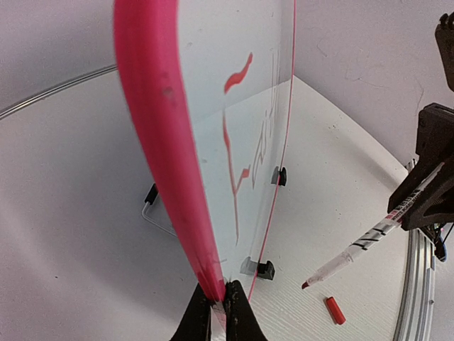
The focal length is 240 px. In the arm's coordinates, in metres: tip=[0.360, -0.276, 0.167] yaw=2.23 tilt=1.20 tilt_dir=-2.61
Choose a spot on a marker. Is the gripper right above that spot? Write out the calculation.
Marker: at (393, 219)
Spot straight below the gripper: (172, 320)
Error right in the image ≈ 0.097 m
Error up in the image ≈ 0.029 m
Image right, in the arm's axes = (cos(yaw), sin(yaw)) = (cos(2.23), sin(2.23)) = (-0.612, 0.790)
Image up, in the arm's axes = (-sin(yaw), cos(yaw)) = (-0.790, -0.612)
Move = error right × image right + error up × image up = 0.097 × (-0.612, 0.790) + 0.029 × (-0.790, -0.612) = (-0.082, 0.059) m
Target = tip + move = (0.360, -0.276) + (-0.082, 0.059) = (0.278, -0.217) m
Distance to move = √((-0.082)² + 0.059²) = 0.101 m
Lined up (within 0.02 m)? 0.101 ≥ 0.02, so no
